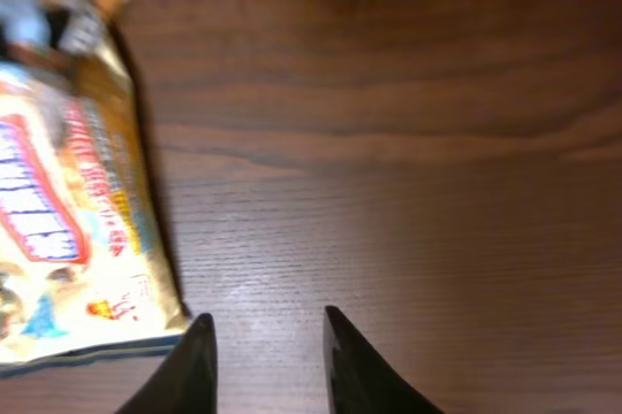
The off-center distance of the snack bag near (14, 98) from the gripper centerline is 9.9 cm to the left.
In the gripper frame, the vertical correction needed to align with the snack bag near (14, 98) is 4.9 cm up.
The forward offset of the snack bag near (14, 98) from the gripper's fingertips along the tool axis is 8.0 cm.
